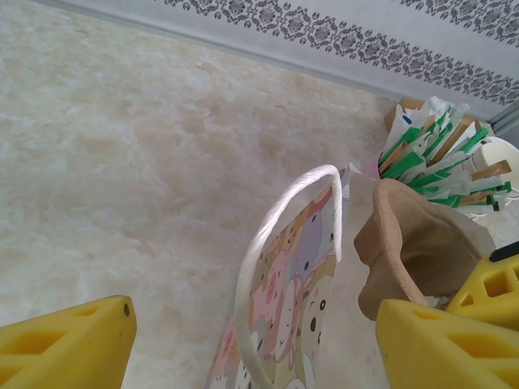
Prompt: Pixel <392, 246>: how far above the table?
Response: 29.9 centimeters

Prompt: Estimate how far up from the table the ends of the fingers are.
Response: 31.9 centimeters

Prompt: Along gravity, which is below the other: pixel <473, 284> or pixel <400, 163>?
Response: pixel <400, 163>

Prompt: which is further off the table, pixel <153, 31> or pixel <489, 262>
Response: pixel <489, 262>

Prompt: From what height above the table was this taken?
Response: 41.2 centimeters

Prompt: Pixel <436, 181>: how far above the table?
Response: 20.8 centimeters

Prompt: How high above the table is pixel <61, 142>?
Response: 0.0 centimeters

